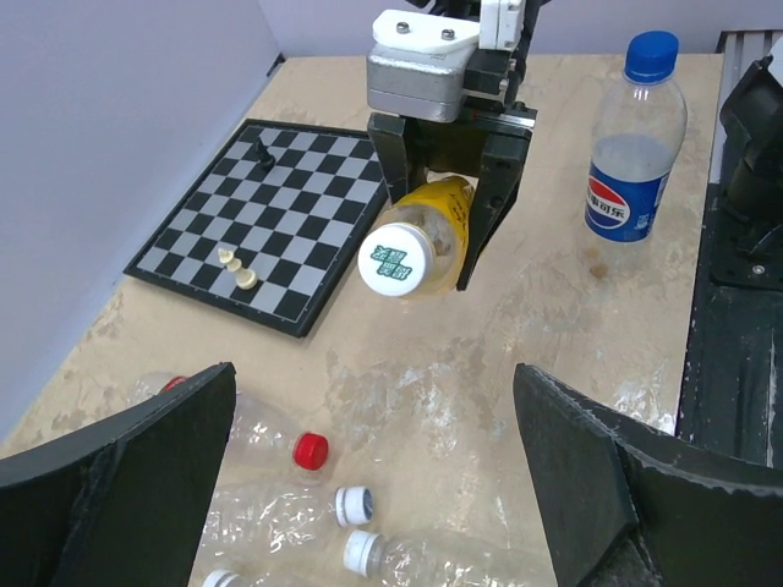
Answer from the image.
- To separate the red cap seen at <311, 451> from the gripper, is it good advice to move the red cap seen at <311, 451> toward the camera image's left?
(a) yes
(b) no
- a
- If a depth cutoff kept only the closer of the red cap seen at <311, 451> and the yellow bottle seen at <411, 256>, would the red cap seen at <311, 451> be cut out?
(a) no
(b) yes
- b
